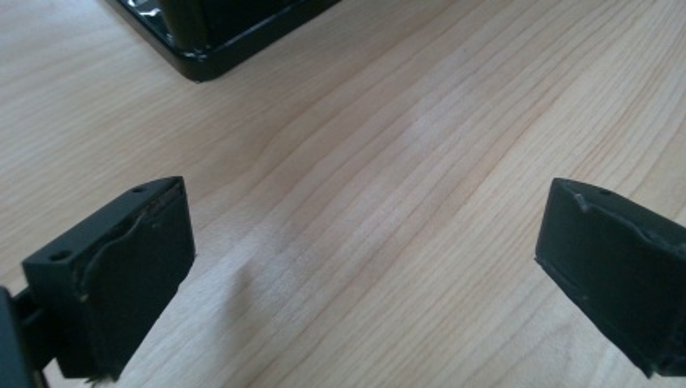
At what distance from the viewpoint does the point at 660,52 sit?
182mm

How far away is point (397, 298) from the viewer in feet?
0.40

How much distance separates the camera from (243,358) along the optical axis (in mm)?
112

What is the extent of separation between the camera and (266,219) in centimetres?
13.2

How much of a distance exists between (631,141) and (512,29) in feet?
0.26

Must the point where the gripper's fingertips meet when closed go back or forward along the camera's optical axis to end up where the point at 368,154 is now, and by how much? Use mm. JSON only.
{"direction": "forward", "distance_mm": 35}

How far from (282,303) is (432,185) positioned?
2.89 inches

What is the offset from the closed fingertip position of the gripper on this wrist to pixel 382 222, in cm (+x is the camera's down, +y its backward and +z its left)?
(0.9, -2.2, -0.5)

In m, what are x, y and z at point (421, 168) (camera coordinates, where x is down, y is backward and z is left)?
(-0.010, -0.144, -0.032)

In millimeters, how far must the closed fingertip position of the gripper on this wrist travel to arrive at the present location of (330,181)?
33

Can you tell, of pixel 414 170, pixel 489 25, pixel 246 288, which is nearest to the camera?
pixel 246 288

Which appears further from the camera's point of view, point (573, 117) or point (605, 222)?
point (573, 117)

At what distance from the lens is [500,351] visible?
0.12m

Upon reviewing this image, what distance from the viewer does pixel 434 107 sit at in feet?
0.52

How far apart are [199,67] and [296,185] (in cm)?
6.9

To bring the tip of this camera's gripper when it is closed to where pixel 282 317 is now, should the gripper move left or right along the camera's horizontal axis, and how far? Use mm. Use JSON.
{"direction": "left", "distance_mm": 30}

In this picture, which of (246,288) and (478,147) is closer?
(246,288)

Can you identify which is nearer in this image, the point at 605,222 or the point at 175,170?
the point at 605,222

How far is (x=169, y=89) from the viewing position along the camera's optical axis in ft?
0.51

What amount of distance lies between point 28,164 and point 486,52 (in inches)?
8.14

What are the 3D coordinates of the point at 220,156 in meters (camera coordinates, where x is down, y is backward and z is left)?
(-0.016, -0.142, 0.050)

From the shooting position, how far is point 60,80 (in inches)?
6.06

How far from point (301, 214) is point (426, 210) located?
0.05 meters

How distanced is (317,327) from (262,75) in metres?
0.11

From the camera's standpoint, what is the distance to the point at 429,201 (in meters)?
0.14

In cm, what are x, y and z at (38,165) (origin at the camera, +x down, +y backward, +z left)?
(-1.1, -13.6, 11.9)

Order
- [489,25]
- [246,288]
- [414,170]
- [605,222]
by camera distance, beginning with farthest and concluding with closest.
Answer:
[489,25] → [414,170] → [246,288] → [605,222]
